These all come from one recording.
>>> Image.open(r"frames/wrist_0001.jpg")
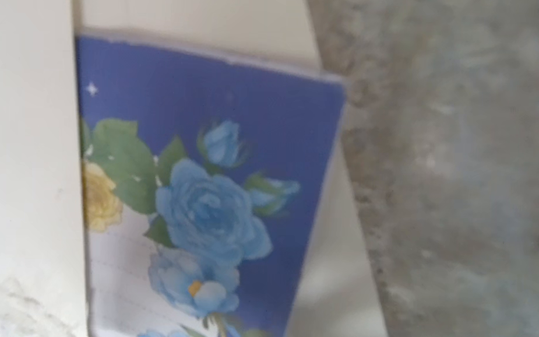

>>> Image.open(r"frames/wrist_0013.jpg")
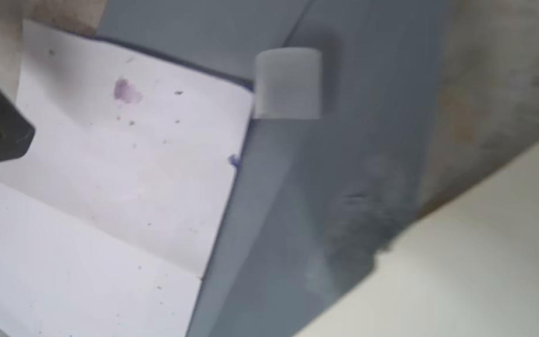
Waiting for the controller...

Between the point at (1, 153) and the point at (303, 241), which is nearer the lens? point at (1, 153)
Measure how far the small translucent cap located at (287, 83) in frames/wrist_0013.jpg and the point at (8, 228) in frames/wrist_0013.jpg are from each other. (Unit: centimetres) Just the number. 17.0
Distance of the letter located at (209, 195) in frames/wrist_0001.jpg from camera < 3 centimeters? No
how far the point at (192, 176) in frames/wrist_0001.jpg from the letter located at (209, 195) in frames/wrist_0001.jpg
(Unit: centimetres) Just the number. 0.4
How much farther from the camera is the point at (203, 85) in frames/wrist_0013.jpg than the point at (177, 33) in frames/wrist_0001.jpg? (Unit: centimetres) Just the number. 11.9
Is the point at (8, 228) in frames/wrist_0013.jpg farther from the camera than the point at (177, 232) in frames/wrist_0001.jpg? Yes
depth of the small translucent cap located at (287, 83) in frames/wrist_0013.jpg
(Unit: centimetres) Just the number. 17.4
